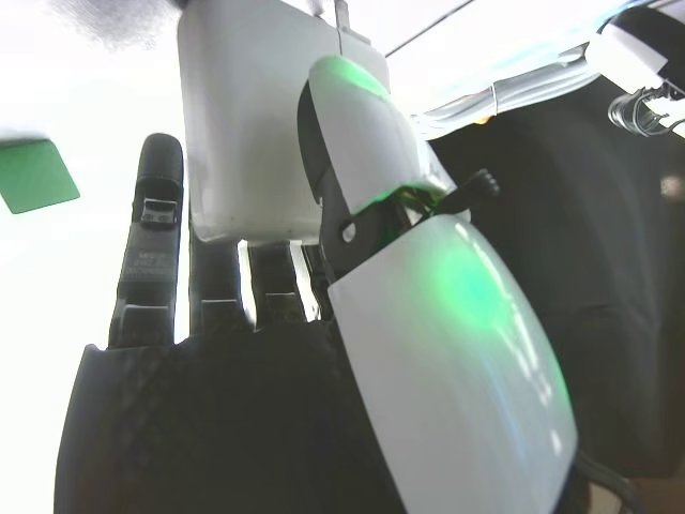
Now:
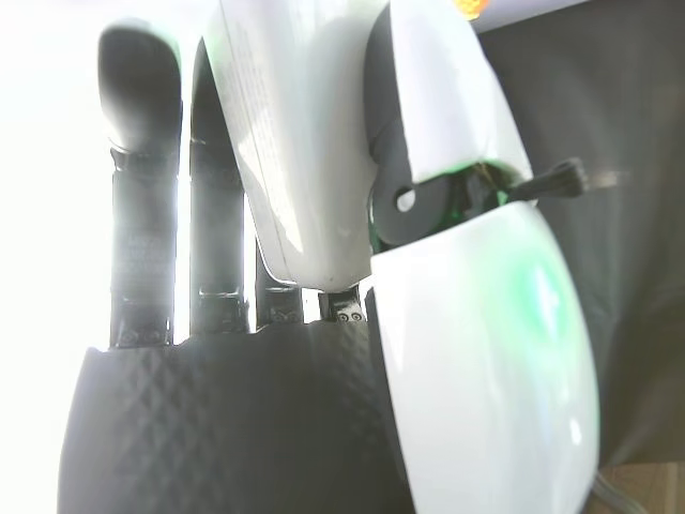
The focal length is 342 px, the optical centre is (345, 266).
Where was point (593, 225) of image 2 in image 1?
[621, 241]
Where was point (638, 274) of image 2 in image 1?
[672, 282]
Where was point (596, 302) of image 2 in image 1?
[636, 311]
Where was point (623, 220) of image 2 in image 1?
[648, 233]
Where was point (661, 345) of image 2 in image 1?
out of view
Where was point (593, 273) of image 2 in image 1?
[628, 284]
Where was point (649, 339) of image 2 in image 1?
out of view
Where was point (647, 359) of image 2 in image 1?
out of view
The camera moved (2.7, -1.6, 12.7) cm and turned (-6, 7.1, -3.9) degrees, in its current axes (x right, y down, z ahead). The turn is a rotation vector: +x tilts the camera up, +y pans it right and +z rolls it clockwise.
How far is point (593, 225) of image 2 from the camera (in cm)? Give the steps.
Same point in image 1: (621, 241)
Lens distortion: too large to triangulate
Depth by eye ~ 63.5 cm
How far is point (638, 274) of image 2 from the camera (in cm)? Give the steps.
Same point in image 1: (672, 282)
Lens distortion: too large to triangulate
Depth by eye ~ 63.9 cm
